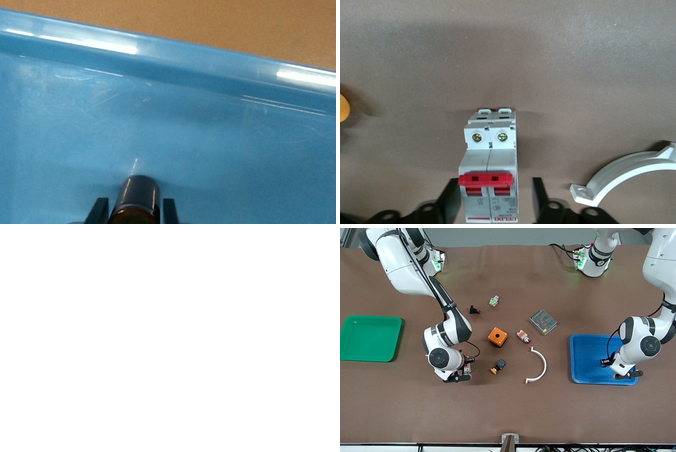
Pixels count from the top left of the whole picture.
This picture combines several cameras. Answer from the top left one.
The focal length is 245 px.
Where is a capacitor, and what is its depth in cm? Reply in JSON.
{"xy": [134, 217], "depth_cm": 13.3}
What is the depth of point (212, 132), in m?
0.168
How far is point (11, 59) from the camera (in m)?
0.163
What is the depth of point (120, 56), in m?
0.133
